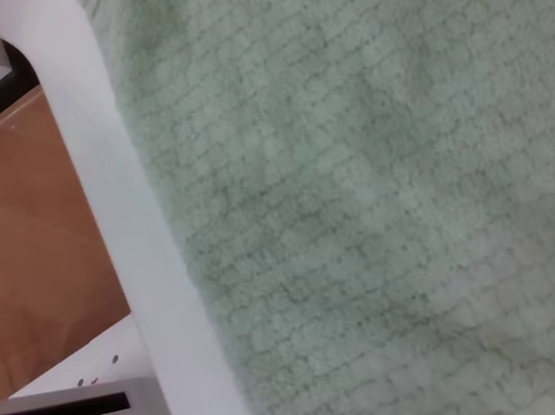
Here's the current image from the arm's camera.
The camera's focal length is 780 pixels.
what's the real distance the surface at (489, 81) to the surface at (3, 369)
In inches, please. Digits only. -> 49.0
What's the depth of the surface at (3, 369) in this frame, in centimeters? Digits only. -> 134.0
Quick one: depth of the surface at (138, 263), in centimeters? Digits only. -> 31.3
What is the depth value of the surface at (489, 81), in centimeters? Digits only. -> 26.0
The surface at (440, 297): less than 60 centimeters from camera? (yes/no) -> yes
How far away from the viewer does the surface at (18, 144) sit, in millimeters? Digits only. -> 1366
